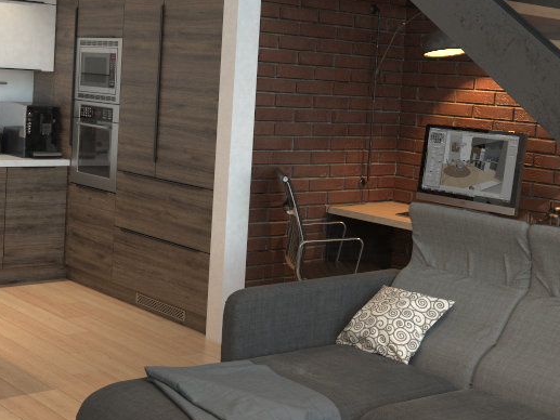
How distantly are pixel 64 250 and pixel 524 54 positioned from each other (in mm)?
3882

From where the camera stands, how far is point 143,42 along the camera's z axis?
5.92 meters

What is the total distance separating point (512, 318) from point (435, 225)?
1.92 ft

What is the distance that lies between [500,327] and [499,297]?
0.15 m

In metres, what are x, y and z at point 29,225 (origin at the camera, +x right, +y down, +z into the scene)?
(-1.70, 0.10, 6.58)

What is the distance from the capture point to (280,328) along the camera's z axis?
13.0 ft

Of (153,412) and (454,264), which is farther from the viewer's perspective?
(454,264)

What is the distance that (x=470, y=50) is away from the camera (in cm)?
422

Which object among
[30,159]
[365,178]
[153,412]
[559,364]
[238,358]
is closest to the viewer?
[153,412]

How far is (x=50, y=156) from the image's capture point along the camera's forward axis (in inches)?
263

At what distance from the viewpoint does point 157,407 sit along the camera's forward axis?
317 cm

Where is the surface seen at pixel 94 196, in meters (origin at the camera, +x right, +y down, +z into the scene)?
(-1.24, -0.09, 6.44)

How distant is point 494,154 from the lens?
5.42 m

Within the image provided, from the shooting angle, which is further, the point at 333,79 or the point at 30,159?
the point at 30,159

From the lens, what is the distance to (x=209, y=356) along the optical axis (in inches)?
205

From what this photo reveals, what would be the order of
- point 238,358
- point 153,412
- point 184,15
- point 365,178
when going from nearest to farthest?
1. point 153,412
2. point 238,358
3. point 184,15
4. point 365,178

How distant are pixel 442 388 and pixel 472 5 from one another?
66.1 inches

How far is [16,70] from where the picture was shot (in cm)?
696

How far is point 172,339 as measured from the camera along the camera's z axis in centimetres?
548

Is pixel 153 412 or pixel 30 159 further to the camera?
pixel 30 159

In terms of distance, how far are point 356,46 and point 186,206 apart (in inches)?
56.1

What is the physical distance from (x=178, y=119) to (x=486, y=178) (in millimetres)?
1828

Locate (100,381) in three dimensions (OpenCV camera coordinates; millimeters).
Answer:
(-863, 821, 4687)
